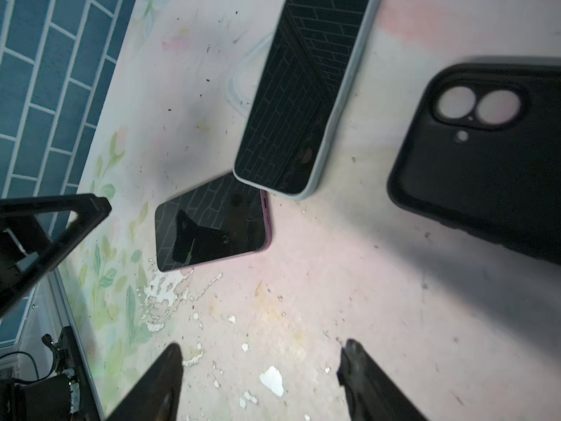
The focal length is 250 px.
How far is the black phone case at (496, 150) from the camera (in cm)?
11.5
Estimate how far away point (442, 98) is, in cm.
13.9
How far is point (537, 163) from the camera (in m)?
0.112
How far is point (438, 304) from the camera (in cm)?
13.2
